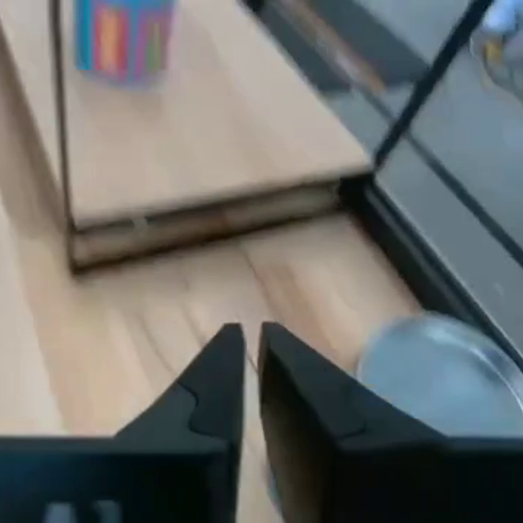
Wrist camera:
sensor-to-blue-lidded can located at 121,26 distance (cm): 28.1
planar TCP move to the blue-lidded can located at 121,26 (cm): left 6.2 and up 9.1
